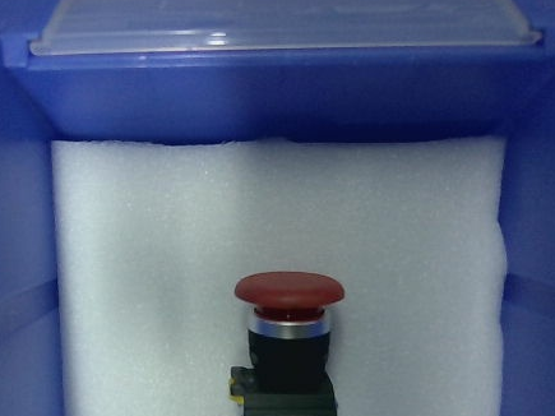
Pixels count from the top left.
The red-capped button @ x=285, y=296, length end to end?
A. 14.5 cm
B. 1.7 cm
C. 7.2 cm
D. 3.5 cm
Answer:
D
